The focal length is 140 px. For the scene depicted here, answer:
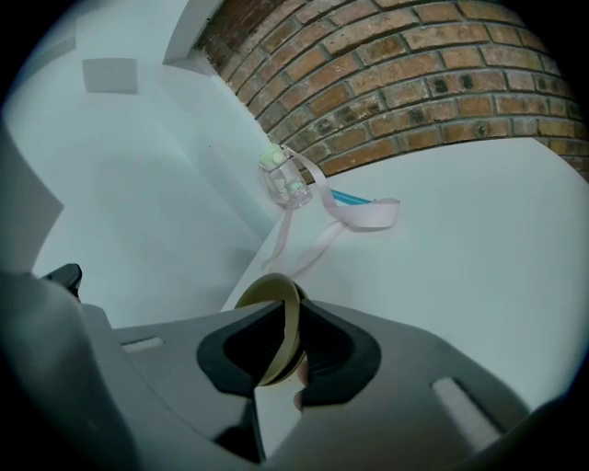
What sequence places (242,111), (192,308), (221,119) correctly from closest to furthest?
(221,119) < (242,111) < (192,308)

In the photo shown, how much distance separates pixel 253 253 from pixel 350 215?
0.45 m

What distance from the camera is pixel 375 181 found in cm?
28.4

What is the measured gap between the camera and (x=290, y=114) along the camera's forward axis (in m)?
0.34

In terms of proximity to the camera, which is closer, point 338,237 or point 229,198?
point 338,237

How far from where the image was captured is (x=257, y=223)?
19.47 inches

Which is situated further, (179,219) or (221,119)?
(179,219)

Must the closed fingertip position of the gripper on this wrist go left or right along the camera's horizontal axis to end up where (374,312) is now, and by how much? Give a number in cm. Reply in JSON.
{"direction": "right", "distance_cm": 9.3}

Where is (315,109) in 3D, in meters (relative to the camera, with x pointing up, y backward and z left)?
(0.339, -0.306, -0.058)

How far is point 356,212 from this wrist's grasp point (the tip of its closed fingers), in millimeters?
152

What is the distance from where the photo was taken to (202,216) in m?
0.43

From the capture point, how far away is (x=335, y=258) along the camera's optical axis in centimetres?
20.6

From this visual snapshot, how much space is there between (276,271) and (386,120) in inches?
17.32

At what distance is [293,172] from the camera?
348 millimetres

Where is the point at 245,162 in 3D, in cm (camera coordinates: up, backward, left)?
(21.4, -37.9, 14.7)

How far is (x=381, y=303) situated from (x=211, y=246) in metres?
0.51

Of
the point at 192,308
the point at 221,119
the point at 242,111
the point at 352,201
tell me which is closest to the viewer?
the point at 352,201

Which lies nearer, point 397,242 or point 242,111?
point 397,242

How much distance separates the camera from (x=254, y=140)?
39.8cm

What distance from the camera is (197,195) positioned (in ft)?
1.35

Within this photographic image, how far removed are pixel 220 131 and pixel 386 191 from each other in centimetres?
45.6

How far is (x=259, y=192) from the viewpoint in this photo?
1.360 feet

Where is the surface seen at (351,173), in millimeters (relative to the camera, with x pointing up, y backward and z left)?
(178, -377, -168)

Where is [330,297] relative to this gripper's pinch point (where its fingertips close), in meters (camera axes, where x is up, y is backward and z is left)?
(-0.030, -0.060, -0.054)

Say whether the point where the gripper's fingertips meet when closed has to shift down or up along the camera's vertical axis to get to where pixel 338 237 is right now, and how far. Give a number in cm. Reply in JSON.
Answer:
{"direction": "up", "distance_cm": 4.5}

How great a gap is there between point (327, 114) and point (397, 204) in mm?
322

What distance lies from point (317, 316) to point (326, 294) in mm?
105
